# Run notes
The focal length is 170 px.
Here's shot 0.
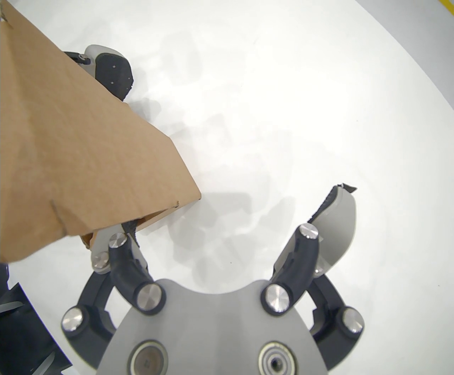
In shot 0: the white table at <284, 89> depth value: 19.1 cm
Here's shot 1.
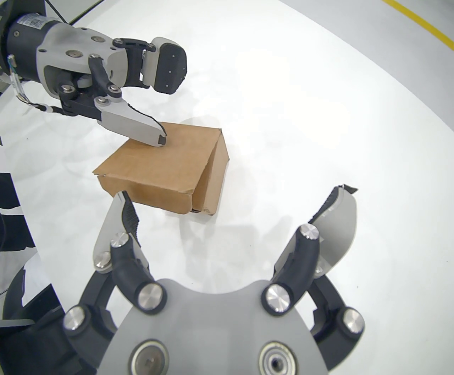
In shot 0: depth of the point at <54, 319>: 20.7 cm
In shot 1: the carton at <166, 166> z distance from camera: 13.1 cm
